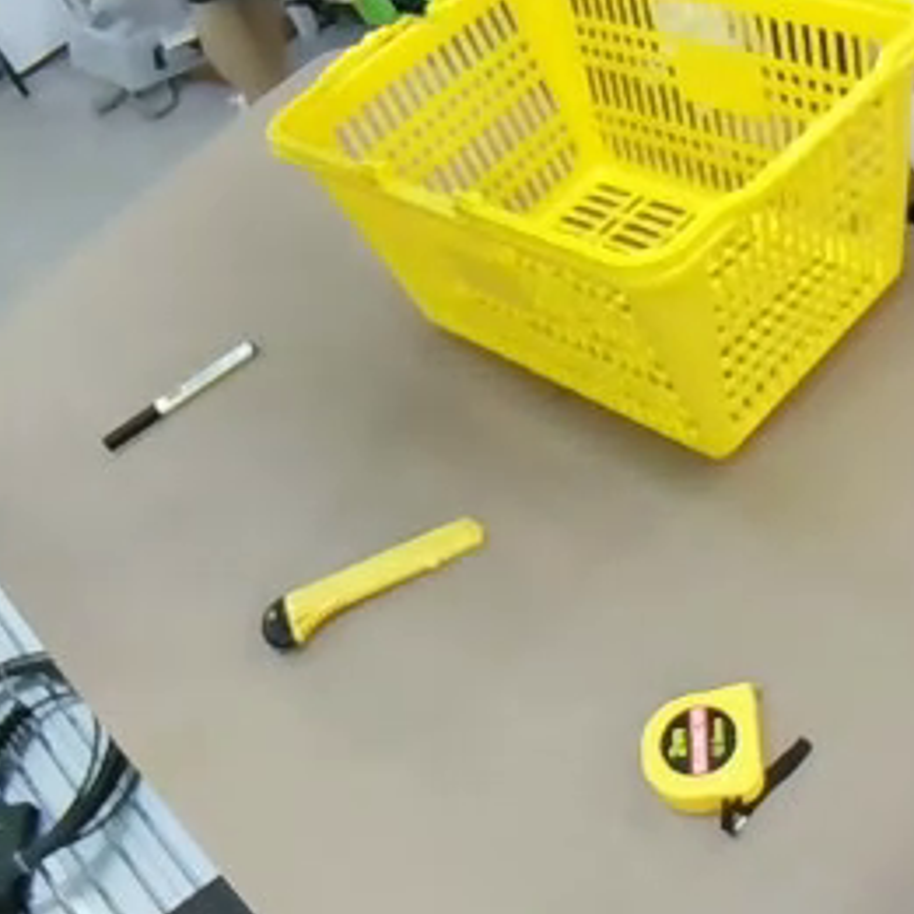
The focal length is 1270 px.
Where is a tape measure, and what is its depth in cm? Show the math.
Pixel: (702, 758)
Opposite edges: (666, 802), (757, 711)
Size in pixels = sqrt((757 - 666)^2 + (802 - 711)^2) = 129 px
Physical size: about 6.3 cm
Distance from the camera = focal length * physical size / size in pixels = 1270 * 6.3 / 129 = 62.0 cm
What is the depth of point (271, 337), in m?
0.941
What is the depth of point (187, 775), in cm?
72.0
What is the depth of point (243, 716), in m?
0.734
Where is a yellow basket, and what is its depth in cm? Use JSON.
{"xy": [625, 162], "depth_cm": 90.6}
